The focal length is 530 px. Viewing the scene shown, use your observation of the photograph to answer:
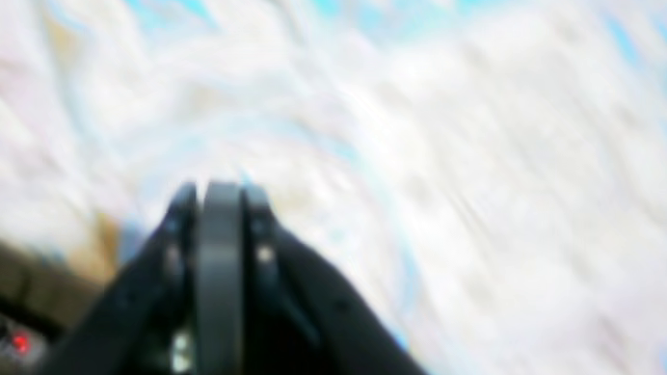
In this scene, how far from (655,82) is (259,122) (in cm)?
13.1

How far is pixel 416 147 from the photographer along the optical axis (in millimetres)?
178

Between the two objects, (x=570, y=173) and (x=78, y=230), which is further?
(x=570, y=173)

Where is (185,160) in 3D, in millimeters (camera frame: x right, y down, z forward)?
(-46, -9, 162)

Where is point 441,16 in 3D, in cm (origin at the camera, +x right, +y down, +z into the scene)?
(3.4, -5.5, 19.3)

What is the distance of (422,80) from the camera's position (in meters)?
0.186

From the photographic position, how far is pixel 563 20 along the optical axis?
201 mm

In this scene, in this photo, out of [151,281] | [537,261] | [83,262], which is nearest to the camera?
[151,281]

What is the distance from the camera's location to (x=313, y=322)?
7.9cm

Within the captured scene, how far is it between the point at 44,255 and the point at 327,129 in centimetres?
9.6

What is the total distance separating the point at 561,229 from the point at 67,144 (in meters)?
0.156

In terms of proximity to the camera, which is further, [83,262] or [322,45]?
[322,45]

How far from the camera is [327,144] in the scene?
17.3cm

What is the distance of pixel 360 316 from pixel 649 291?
5.36 inches

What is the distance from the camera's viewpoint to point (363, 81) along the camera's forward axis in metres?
0.182

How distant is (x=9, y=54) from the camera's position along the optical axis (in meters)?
0.159

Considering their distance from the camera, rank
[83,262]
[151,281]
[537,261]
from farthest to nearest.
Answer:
1. [537,261]
2. [83,262]
3. [151,281]

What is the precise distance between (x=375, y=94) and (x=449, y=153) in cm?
3.0

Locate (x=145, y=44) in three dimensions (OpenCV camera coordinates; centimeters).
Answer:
(-6.1, -4.6, 17.0)

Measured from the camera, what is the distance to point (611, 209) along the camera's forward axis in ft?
0.606

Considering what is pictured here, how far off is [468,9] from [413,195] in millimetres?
68

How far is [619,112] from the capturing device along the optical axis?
195 millimetres

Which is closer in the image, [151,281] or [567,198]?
[151,281]
